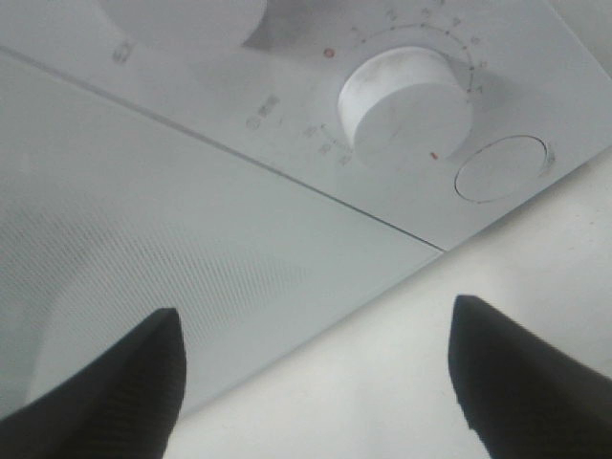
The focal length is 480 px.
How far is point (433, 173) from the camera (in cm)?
17.4
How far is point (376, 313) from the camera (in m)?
0.261
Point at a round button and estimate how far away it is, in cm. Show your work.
Position in the image: (499, 166)
Edge pixels: (456, 179), (547, 157)
Apparent span = sqrt((547 - 456)^2 + (179 - 157)^2) = 94 px
True span: about 3.4 cm
Depth = focal length * true span / apparent span = 480 * 3.4 / 94 = 17.4 cm
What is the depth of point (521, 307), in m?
0.206
